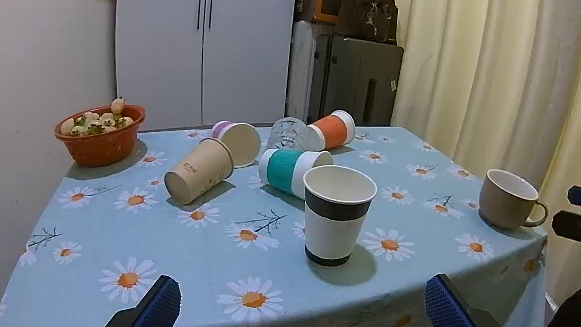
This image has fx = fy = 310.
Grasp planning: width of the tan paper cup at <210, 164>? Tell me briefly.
5.6 cm

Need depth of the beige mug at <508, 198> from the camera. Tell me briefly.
The beige mug at <508, 198> sits about 38.8 cm away.

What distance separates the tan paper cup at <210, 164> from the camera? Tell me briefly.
It's 40.4 cm away.

